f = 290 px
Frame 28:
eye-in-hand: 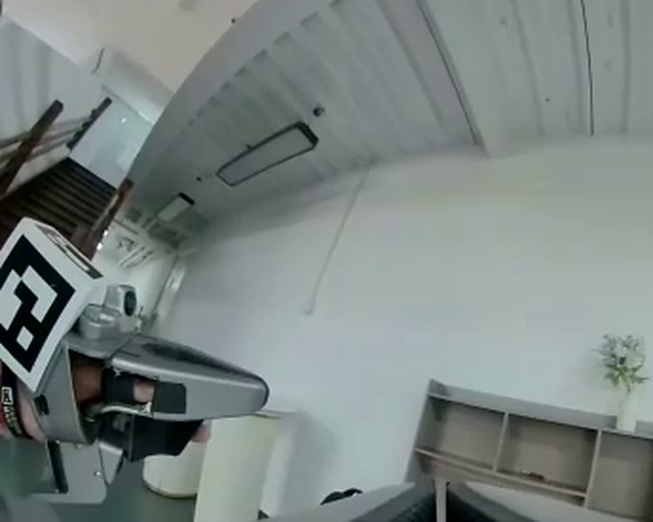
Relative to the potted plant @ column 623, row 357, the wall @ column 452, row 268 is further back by 79.8 centimetres.
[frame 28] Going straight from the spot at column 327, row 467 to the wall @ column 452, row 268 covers 118.7 centimetres.
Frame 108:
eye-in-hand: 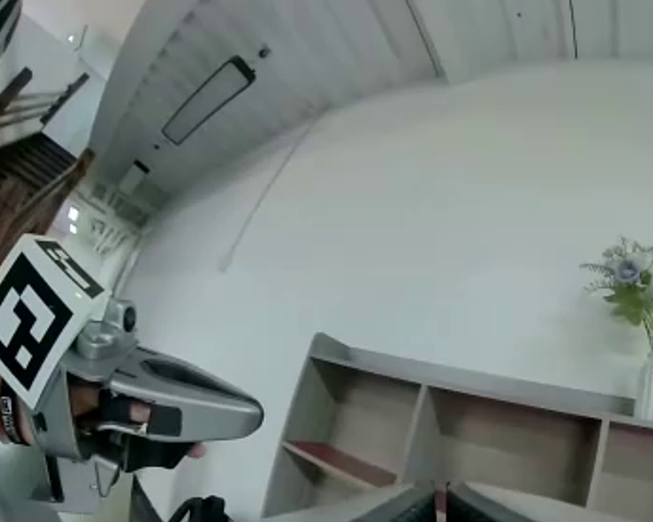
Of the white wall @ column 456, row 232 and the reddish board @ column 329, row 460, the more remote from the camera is the white wall.
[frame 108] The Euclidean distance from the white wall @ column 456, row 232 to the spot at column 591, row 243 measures 36.3 centimetres.
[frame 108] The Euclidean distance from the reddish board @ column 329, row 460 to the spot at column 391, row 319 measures 38.1 centimetres.
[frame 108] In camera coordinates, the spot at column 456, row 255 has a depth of 72.2 centimetres.
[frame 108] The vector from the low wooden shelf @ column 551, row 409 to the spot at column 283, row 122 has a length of 243.1 centimetres.
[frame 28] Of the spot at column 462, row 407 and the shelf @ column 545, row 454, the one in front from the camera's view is the shelf @ column 545, row 454.
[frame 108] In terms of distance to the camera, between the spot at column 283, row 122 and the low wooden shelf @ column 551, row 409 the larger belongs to the spot at column 283, row 122.
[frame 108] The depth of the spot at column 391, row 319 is 73.9 centimetres.
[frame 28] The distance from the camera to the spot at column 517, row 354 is 90.5 centimetres.
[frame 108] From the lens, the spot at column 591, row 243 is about 50.1 centimetres away.
